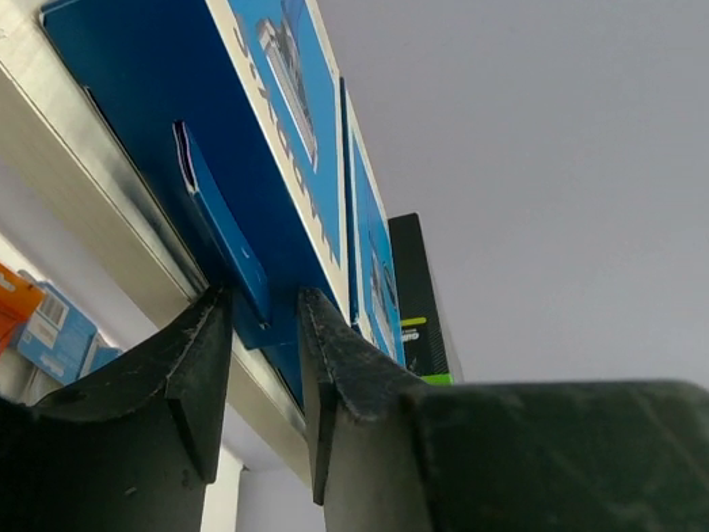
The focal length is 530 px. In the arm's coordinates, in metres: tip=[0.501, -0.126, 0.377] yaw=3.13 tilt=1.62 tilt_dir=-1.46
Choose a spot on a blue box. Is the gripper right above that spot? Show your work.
Blue box: at (58, 333)
Going straight down, the gripper lands at: (263, 296)
Error right in the picture ≈ 0.174 m, after correcting for the viewing angle (in raw pixels, the point is left of the landing spot)
Error up in the picture ≈ 0.176 m, after correcting for the viewing angle (in raw pixels, the point is below the landing spot)
Picture right, in the arm's axes = (cos(yaw), sin(yaw)) = (cos(3.13), sin(3.13)) = (-1.000, 0.012)
Picture up, in the arm's axes = (-sin(yaw), cos(yaw)) = (-0.012, -1.000)
Move = error right · picture right + error up · picture up = 0.174 · (-1.000, 0.012) + 0.176 · (-0.012, -1.000) = (-0.176, -0.174) m
Target = tip + move = (0.501, -0.126) + (-0.176, -0.174) = (0.325, -0.300) m
Length of the move = √((-0.176)² + (-0.174)²) = 0.247 m
Lined up (within 0.02 m)? 0.247 ≥ 0.02, so no
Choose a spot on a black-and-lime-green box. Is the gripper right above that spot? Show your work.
Black-and-lime-green box: at (430, 352)
Going straight down, the gripper lands at: (263, 296)
Error right in the picture ≈ 0.141 m
Error up in the picture ≈ 0.064 m, after correcting for the viewing angle (in raw pixels, the point is below the landing spot)
Picture right, in the arm's axes = (cos(yaw), sin(yaw)) = (cos(3.13), sin(3.13)) = (-1.000, 0.012)
Picture up, in the arm's axes = (-sin(yaw), cos(yaw)) = (-0.012, -1.000)
Move = error right · picture right + error up · picture up = 0.141 · (-1.000, 0.012) + 0.064 · (-0.012, -1.000) = (-0.142, -0.062) m
Target = tip + move = (0.501, -0.126) + (-0.142, -0.062) = (0.359, -0.188) m
Length of the move = √((-0.142)² + (-0.062)²) = 0.155 m
Lined up (within 0.02 m)? 0.155 ≥ 0.02, so no
